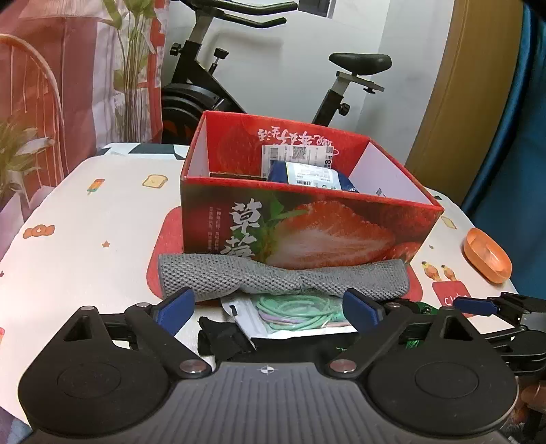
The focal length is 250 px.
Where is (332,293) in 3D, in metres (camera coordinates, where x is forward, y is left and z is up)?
(0.267, -0.070, -0.068)

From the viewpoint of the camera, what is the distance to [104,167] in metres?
0.43

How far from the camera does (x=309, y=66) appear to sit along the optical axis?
3.366 ft

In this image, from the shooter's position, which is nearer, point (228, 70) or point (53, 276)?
point (53, 276)

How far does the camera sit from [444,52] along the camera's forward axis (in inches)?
20.14

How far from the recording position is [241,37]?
930 mm

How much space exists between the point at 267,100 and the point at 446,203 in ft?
3.03

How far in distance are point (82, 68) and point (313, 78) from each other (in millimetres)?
1038

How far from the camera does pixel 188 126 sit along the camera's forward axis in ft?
3.01

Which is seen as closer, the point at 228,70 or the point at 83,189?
the point at 83,189

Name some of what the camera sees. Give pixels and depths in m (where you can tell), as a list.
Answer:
- patterned tablecloth (102, 212): 0.336 m
- rolled grey knitted cloth (283, 278): 0.256 m
- red strawberry box (307, 232): 0.260 m
- orange dish (488, 260)
- exercise bike (212, 79): 0.822 m
- blue packet (314, 176): 0.410 m

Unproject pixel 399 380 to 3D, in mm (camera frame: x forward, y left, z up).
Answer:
(49, -33, -37)

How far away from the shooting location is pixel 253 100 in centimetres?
112.5

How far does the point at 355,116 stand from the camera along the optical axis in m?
1.19

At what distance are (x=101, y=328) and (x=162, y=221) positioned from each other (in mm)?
297

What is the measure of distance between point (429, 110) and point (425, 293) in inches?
25.28

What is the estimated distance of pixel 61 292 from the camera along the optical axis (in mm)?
220

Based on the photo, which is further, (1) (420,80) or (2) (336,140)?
(1) (420,80)
